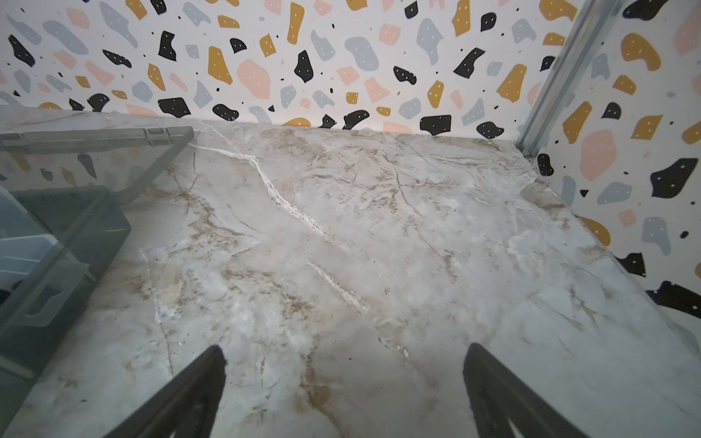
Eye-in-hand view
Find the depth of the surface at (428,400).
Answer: approximately 15.4 centimetres
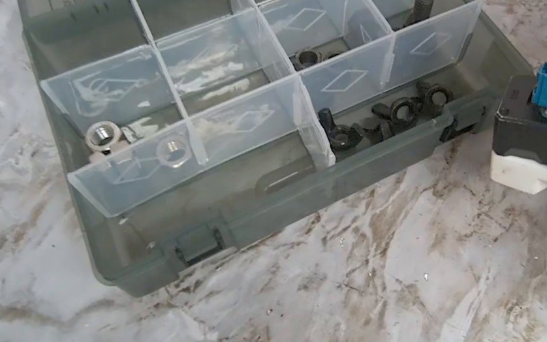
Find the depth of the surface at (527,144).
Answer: approximately 20.2 centimetres
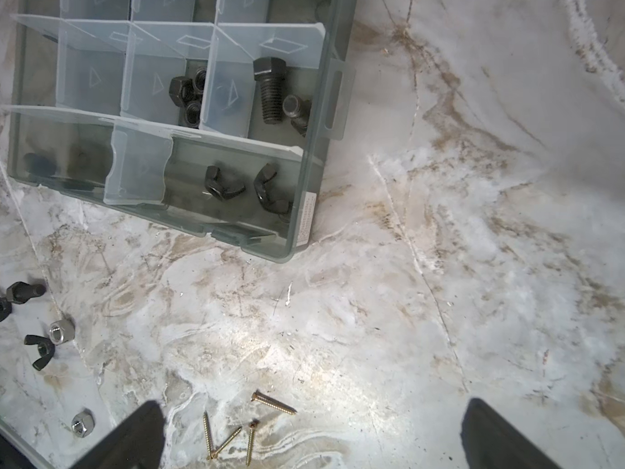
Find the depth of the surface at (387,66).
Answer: approximately 21.6 centimetres
